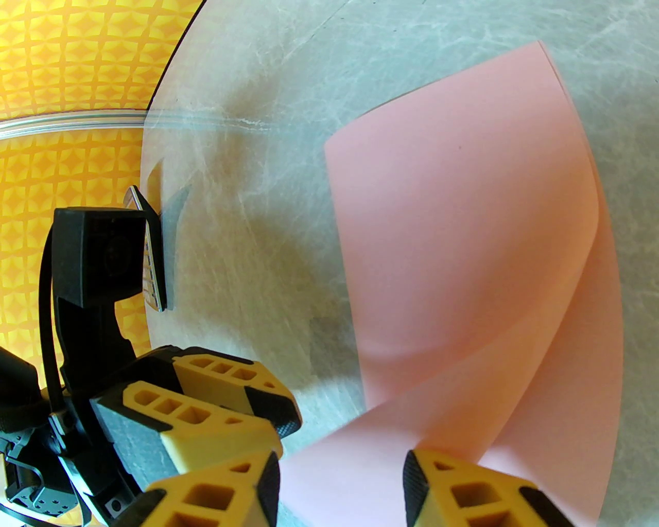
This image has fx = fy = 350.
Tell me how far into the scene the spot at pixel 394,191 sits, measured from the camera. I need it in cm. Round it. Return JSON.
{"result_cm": 12}
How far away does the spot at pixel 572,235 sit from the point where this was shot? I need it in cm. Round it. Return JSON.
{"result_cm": 7}
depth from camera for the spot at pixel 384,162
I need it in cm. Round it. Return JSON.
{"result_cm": 12}
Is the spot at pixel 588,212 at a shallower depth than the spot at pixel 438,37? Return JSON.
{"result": true}
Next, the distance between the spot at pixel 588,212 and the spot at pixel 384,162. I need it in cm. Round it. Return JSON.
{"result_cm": 7}
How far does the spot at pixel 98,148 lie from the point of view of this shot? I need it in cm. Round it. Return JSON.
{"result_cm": 57}
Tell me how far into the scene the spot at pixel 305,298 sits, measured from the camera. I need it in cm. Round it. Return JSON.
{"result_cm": 16}
